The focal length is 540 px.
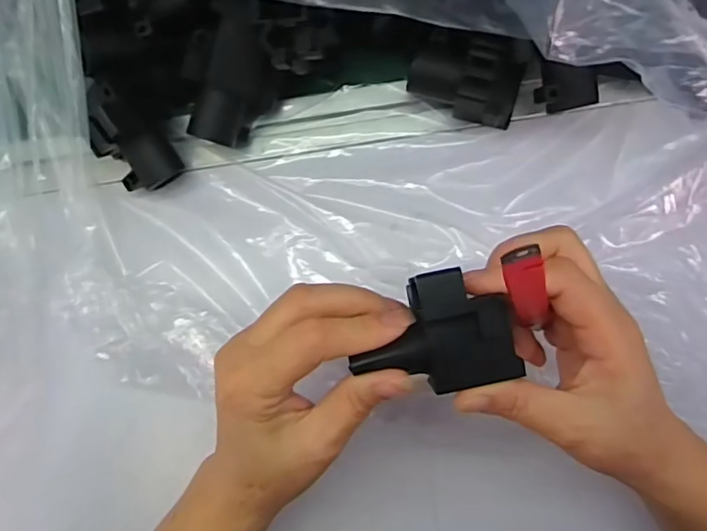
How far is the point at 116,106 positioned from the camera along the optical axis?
1.097ft

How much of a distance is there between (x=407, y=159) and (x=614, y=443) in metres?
0.210

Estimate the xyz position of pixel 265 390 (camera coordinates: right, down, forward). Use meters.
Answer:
(-0.035, 0.049, 0.211)

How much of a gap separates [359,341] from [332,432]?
4.2 cm

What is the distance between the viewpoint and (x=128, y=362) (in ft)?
1.101

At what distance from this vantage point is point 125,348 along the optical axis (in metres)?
0.334

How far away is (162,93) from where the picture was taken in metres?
0.362

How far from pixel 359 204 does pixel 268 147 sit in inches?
2.95

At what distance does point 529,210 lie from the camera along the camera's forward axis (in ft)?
1.141

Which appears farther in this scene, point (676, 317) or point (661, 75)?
point (676, 317)

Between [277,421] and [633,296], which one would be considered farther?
[633,296]

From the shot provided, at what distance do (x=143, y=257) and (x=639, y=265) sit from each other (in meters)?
0.320

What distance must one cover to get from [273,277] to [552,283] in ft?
0.632

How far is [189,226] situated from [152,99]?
84 millimetres

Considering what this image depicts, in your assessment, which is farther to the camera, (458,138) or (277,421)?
(458,138)

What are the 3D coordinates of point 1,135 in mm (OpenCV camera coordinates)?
(-214, -79, 332)

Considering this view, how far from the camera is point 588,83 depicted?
0.314 m

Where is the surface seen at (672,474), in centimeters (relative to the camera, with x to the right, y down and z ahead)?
(14.4, 9.5, 24.0)

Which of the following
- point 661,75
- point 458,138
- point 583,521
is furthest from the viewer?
point 458,138

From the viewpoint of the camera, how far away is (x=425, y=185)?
0.345 meters

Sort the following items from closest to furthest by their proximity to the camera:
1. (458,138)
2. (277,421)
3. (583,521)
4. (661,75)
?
(277,421)
(661,75)
(583,521)
(458,138)

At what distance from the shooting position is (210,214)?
14.45 inches

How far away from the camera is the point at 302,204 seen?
35.4 cm
